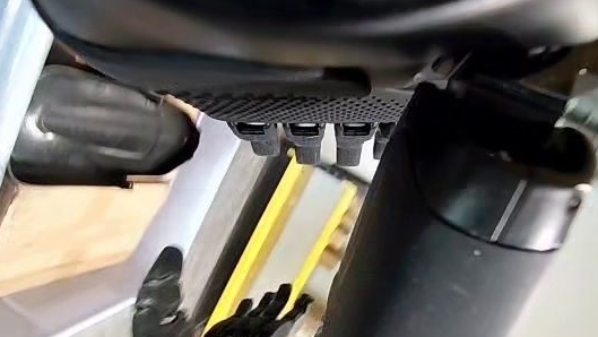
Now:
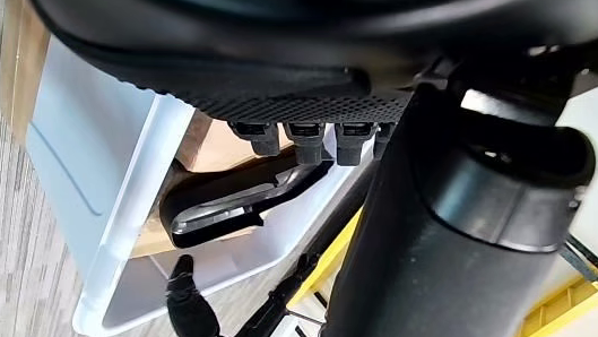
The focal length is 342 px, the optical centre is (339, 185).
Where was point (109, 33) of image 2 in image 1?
on the gripper
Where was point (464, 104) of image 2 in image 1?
moved
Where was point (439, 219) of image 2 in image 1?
on the gripper
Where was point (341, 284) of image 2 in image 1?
on the gripper
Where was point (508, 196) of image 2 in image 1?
on the gripper
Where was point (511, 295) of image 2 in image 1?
on the gripper
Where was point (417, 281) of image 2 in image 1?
on the gripper
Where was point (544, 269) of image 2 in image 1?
on the gripper
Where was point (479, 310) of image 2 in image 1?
on the gripper
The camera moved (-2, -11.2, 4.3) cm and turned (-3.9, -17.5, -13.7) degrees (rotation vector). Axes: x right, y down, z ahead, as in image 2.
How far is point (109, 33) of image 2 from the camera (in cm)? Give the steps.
In image 1: it moves with the camera, so can't triangulate
Depth by eye: about 6.1 cm
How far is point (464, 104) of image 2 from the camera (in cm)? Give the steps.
In image 1: it moved, so can't triangulate
Depth by eye: about 6.0 cm
